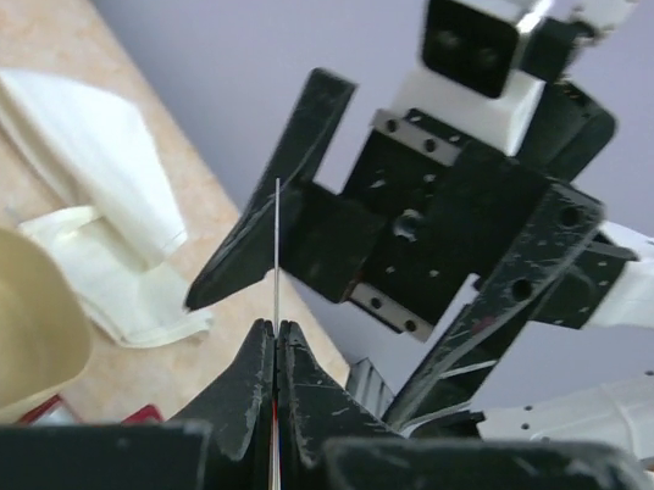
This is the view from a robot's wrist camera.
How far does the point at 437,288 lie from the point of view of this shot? 24.9 centimeters.
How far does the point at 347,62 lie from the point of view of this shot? 72.8 centimeters.
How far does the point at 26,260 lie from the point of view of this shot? 29.7 centimeters.
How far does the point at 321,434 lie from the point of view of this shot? 7.1 centimeters.
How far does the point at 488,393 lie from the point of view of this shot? 79.5 centimeters.
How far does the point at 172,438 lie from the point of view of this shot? 3.2 centimeters.
